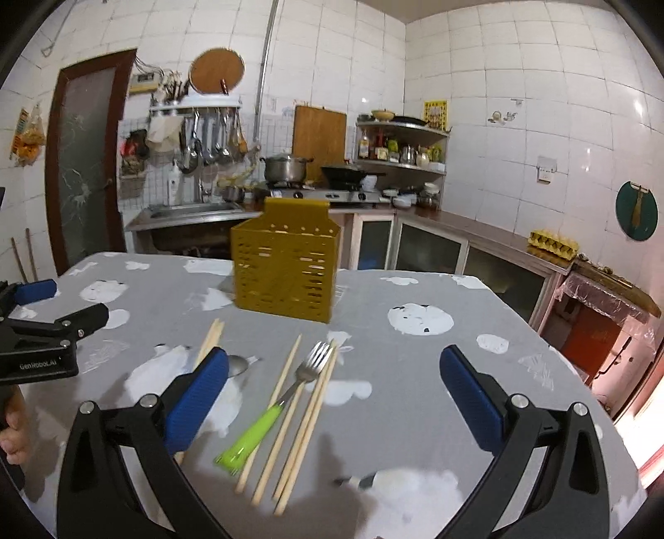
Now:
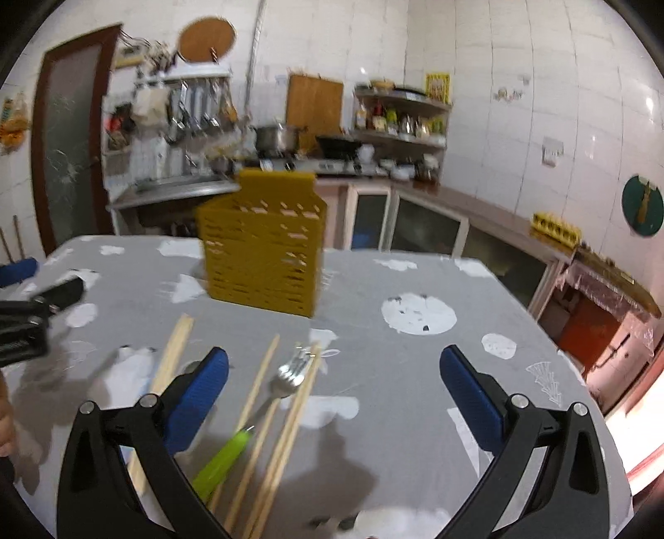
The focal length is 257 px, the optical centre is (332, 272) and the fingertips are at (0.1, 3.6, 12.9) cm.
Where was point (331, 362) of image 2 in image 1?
[347, 356]
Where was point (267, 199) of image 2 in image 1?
[288, 222]
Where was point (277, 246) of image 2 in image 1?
[298, 262]
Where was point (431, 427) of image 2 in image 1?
[436, 406]
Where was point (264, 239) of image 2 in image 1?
[286, 256]
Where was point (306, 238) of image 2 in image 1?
[323, 255]
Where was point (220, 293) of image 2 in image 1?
[247, 303]
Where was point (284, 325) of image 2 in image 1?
[304, 329]
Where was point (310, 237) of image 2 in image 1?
[327, 254]
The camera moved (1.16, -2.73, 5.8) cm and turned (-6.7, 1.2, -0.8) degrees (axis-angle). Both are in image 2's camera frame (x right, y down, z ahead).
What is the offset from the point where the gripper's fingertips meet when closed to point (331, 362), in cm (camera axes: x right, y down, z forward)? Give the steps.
Match in image 1: (347, 356)
Lens distortion: small
Without the rotation = (347, 356) rotated by (6.7, -1.2, 0.8) degrees = (340, 324)
Shift in y = 324 - 362 = -38 px
Pixels from centre = 324 - 272 = 52 px
Depth = (focal length × move down - pixels from centre × move ahead) / shift = (257 × (-2.73) - 52 × 5.8) / (-38) = (-701.61 - 301.6) / (-38) = -1003.21 / (-38) = 26.4 cm
Right of the camera ≈ -0.2 cm
Down from the camera ≈ 9.7 cm
From the fingertips = (right, down, depth) - fingertips = (-0.2, 9.7, 26.4) - (0.1, 3.6, 12.9) = (-0.3, 6.1, 13.5) cm
Would the fingertips close on that exact spot? no
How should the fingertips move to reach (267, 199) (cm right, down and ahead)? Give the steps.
Match in image 1: (288, 222)
Lens distortion: too large to triangulate
Estimated depth ≈ 33.5 cm
Right of the camera ≈ -9.0 cm
Down from the camera ≈ -10.1 cm
From the fingertips = (right, down, depth) - fingertips = (-9.0, -10.1, 33.5) - (0.1, 3.6, 12.9) = (-9.1, -13.7, 20.6) cm
Would the fingertips close on that exact spot? no
